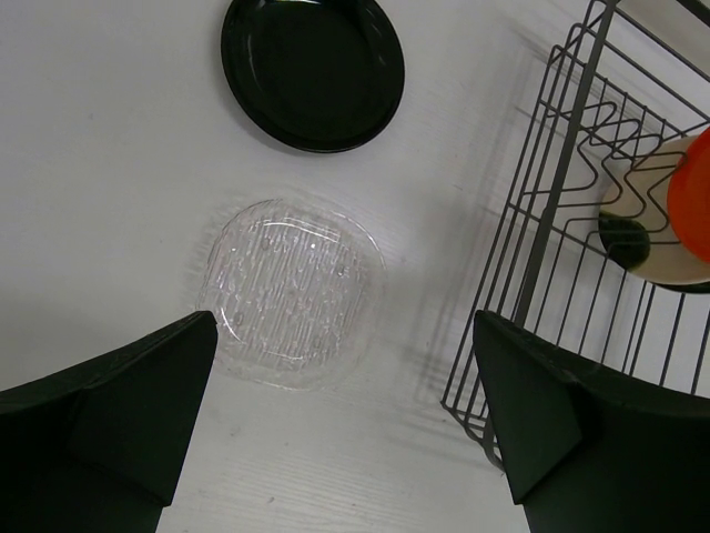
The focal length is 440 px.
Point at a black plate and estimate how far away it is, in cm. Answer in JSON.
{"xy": [314, 67], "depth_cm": 35.0}
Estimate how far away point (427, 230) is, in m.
0.392
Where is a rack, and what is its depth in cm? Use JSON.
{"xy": [550, 278], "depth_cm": 43.0}
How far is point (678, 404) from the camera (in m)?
0.068
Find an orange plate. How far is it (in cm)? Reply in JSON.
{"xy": [689, 191], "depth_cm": 37.1}
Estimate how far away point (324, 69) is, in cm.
35.3
